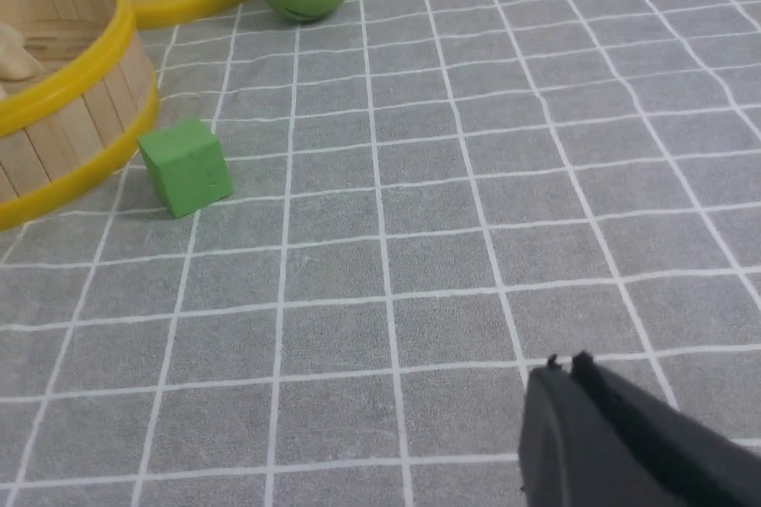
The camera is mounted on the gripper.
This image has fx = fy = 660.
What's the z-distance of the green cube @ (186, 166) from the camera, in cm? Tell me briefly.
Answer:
The depth of the green cube @ (186, 166) is 34.0 cm.
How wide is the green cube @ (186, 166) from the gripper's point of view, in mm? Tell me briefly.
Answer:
The green cube @ (186, 166) is roughly 39 mm across.
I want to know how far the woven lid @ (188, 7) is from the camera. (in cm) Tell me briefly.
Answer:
From the viewpoint of this photo, the woven lid @ (188, 7) is 54.2 cm away.
